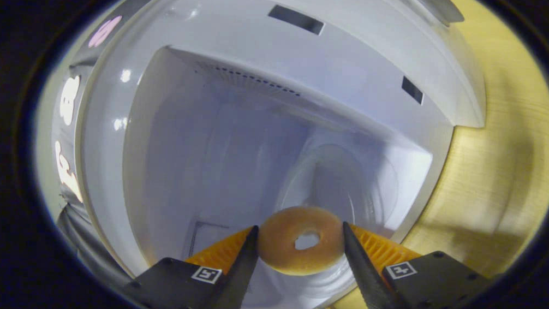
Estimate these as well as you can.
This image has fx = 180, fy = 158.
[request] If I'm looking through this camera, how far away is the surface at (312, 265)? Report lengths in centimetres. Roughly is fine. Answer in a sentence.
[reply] From the viewpoint of this photo, the surface at (312, 265) is 10 centimetres away.
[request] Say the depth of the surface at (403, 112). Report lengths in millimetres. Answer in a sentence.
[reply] In camera coordinates, the surface at (403, 112) has a depth of 78 millimetres.
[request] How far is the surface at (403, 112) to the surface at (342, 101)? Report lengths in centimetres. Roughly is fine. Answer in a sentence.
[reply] Taking depth into account, the surface at (403, 112) and the surface at (342, 101) are 4 centimetres apart.
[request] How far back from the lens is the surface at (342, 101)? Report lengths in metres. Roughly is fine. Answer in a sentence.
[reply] Seen from the camera, the surface at (342, 101) lies at a depth of 0.07 metres.
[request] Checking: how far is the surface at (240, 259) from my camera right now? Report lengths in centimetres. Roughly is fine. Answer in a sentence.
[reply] The estimated depth of the surface at (240, 259) from the camera is 9 centimetres.
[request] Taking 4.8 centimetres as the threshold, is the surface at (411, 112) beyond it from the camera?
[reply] Yes
